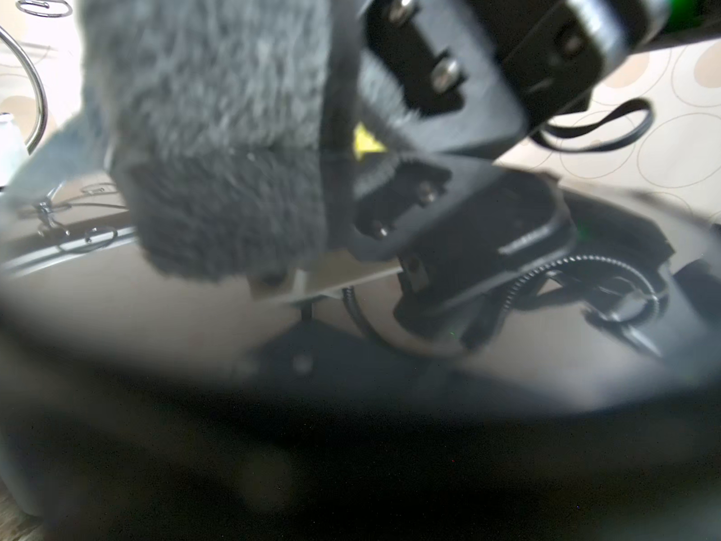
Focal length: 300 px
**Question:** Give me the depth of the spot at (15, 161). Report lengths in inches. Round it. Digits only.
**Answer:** 5

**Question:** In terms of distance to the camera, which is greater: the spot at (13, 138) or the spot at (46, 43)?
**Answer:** spot at (46, 43)

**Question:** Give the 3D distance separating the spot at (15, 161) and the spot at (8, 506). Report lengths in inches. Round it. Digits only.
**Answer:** 8

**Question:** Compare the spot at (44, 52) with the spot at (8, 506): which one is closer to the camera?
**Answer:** spot at (8, 506)

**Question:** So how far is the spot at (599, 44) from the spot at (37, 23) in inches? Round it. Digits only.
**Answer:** 25

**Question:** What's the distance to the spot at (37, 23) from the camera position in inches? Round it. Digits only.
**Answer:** 15

